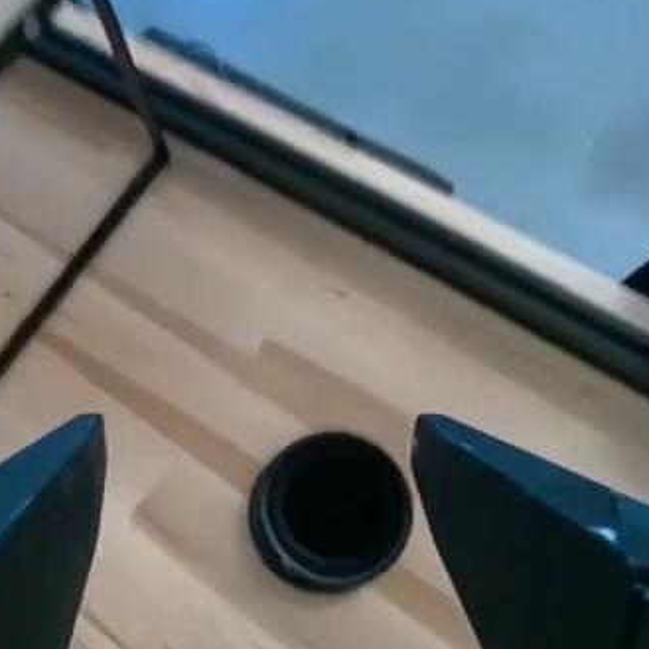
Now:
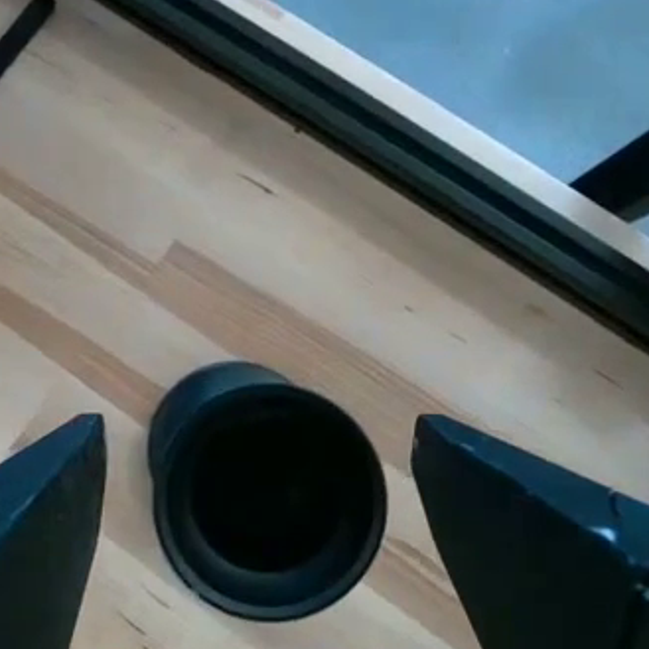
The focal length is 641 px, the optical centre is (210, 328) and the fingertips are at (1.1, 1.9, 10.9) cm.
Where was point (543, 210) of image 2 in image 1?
[585, 305]
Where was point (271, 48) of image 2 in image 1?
[339, 180]
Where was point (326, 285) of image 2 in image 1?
[396, 372]
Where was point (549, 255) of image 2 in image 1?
[596, 343]
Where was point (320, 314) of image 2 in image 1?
[394, 397]
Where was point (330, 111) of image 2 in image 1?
[389, 228]
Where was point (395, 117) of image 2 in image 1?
[446, 231]
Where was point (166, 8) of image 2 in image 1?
[258, 155]
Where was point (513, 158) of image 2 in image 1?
[558, 262]
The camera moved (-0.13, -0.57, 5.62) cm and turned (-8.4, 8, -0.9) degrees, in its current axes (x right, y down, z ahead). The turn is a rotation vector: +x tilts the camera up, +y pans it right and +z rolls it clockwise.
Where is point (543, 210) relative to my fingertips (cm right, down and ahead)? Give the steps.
Same point in image 1: (585, 305)
Lens distortion: small
With the camera's turn undone = (585, 305) rotated by (8.4, -8, 0.9) degrees = (479, 219)
Parallax in x = 479 - 543 = -64 px
Pixels from centre = 479 - 210 = 269 px
Depth = (focal length * move right - pixels from centre * move ahead) / parallax = (641 * (-0.13) - 269 * 5.62) / (-64) = (-83.33 - 1511.78) / (-64) = -1595.11 / (-64) = 24.9 cm
Right of the camera = (x - centre x) * depth / focal length = (543 - 210) * 24.9 / 641 = 12.9 cm
Down from the camera = (y - centre y) * depth / focal length = (210 - 328) * 24.9 / 641 = -4.6 cm
From the fingertips = (right, down, depth) - fingertips = (12.9, -4.6, 24.9) - (1.1, 1.9, 10.9) = (11.8, -6.5, 14.0) cm
Is that point where the fingertips would close? no
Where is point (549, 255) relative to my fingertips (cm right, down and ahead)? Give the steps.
Same point in image 1: (596, 343)
Lens distortion: small
With the camera's turn undone = (596, 343) rotated by (8.4, -8, 0.9) degrees = (485, 256)
Parallax in x = 485 - 549 = -64 px
Pixels from centre = 485 - 210 = 275 px
Depth = (focal length * move right - pixels from centre * move ahead) / parallax = (641 * (-0.13) - 275 * 5.62) / (-64) = (-83.33 - 1545.5) / (-64) = -1628.83 / (-64) = 25.5 cm
Right of the camera = (x - centre x) * depth / focal length = (549 - 210) * 25.5 / 641 = 13.5 cm
Down from the camera = (y - centre y) * depth / focal length = (255 - 328) * 25.5 / 641 = -2.9 cm
From the fingertips = (right, down, depth) - fingertips = (13.5, -2.9, 25.5) - (1.1, 1.9, 10.9) = (12.4, -4.8, 14.6) cm
Is that point where the fingertips would close? no
